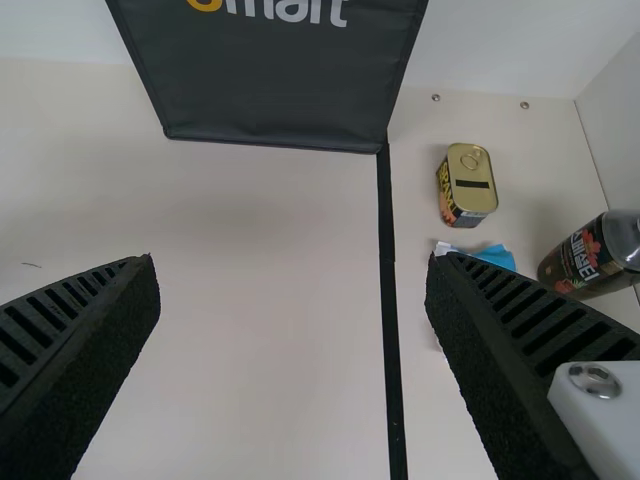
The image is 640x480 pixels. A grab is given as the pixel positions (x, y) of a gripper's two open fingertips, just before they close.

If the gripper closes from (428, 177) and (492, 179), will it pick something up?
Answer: Yes

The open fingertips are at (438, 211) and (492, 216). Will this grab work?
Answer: Yes

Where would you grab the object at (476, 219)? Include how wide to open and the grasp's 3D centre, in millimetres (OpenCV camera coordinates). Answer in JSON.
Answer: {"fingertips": [[431, 204], [499, 209]], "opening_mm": 88, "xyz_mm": [183, -41, 495]}

